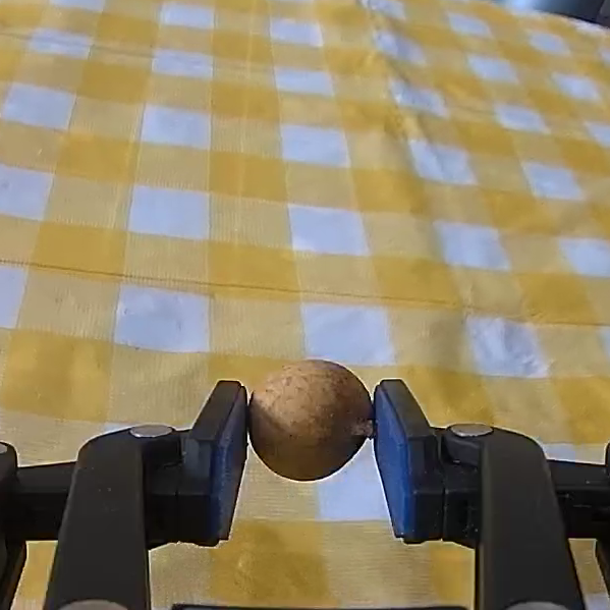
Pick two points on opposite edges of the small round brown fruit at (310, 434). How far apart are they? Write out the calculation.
True size ≈ 2.3 cm
Edges: (310, 361), (310, 480)
Size in the image = 480 - 361 = 119 px
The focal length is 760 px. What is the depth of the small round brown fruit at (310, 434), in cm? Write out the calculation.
Depth = focal length * true size / size in the image = 760 * 2.3 / 119 = 14.7 cm
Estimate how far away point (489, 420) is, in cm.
24.7
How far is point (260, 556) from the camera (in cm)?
19.3
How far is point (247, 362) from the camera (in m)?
0.24
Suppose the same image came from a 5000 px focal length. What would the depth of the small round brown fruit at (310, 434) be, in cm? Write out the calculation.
Depth = focal length * true size / size in the image = 5000 * 2.3 / 119 = 96.6 cm
